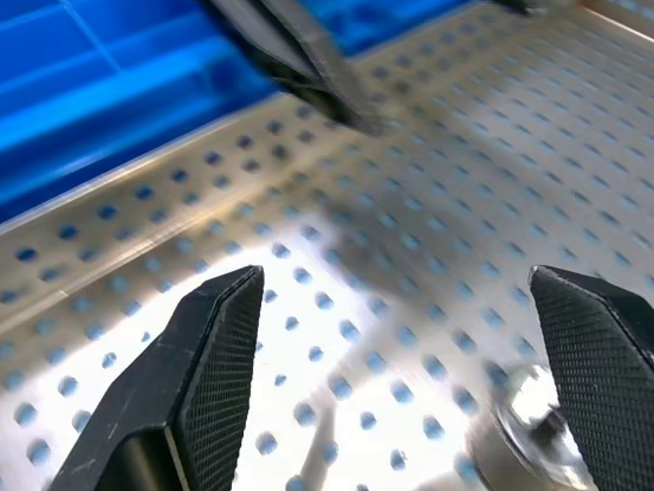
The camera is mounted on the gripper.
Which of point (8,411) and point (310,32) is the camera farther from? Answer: Farther: point (8,411)
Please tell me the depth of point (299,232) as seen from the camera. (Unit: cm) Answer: I'd estimate 19.9 cm.
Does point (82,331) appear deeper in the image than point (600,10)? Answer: No.
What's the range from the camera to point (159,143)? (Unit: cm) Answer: Approximately 18.2 cm.
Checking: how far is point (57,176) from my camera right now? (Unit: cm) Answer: 16.4 cm or so.
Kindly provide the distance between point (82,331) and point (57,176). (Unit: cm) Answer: Around 5.8 cm.
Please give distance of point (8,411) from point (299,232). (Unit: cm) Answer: About 12.0 cm apart.
